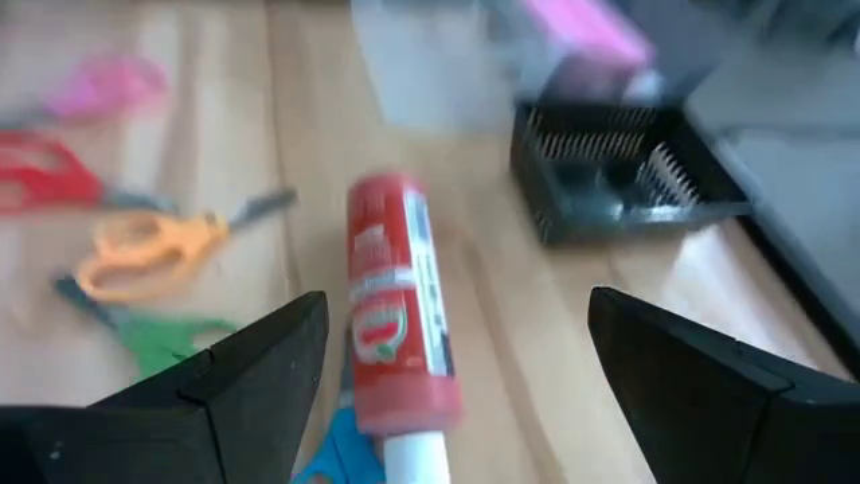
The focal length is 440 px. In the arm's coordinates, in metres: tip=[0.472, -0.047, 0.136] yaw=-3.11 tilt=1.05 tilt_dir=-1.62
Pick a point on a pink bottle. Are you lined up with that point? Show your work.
Pink bottle: at (407, 389)
Where the gripper would land, going straight down: (420, 435)
Offset right in the picture ≈ -0.007 m
Offset up in the picture ≈ 0.016 m
Picture right, in the arm's axes = (cos(yaw), sin(yaw)) = (cos(-3.11), sin(-3.11)) = (-1.000, -0.032)
Picture up, in the arm's axes = (-sin(yaw), cos(yaw)) = (0.032, -1.000)
Move = offset right × picture right + offset up × picture up = -0.007 × (-1.000, -0.032) + 0.016 × (0.032, -1.000) = (0.008, -0.016) m
Target = tip + move = (0.472, -0.047) + (0.008, -0.016) = (0.480, -0.063) m
Distance to move = √(0.008² + (-0.016)²) = 0.018 m
Lined up (within 0.02 m)? 0.018 < 0.02, so yes
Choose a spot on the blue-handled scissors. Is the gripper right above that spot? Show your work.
Blue-handled scissors: at (344, 461)
Where the gripper would land, going straight down: (420, 435)
Offset right in the picture ≈ -0.032 m
Offset up in the picture ≈ -0.005 m
Picture right, in the arm's axes = (cos(yaw), sin(yaw)) = (cos(-3.11), sin(-3.11)) = (-1.000, -0.032)
Picture up, in the arm's axes = (-sin(yaw), cos(yaw)) = (0.032, -1.000)
Move = offset right × picture right + offset up × picture up = -0.032 × (-1.000, -0.032) + (-0.005) × (0.032, -1.000) = (0.032, 0.006) m
Target = tip + move = (0.472, -0.047) + (0.032, 0.006) = (0.504, -0.041) m
Distance to move = √(0.032² + 0.006²) = 0.033 m
Lined up (within 0.02 m)? 0.033 ≥ 0.02, so no
